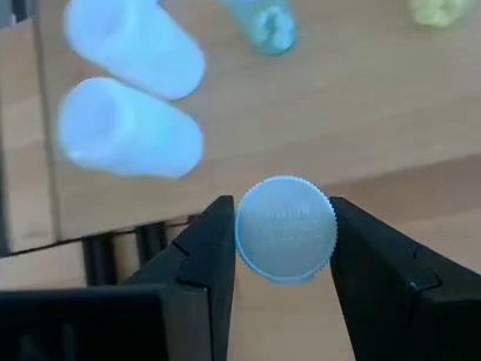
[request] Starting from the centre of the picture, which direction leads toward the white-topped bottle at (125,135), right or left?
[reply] left
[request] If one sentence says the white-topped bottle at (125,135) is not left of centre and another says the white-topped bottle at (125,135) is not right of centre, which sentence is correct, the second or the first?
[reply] the second
